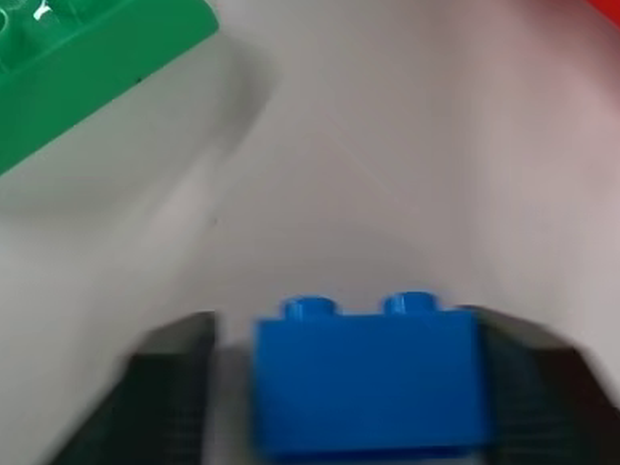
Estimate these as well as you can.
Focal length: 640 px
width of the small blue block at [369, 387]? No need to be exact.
around 20mm
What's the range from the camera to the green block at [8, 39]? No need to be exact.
around 104mm
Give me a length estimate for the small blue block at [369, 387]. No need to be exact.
around 31mm
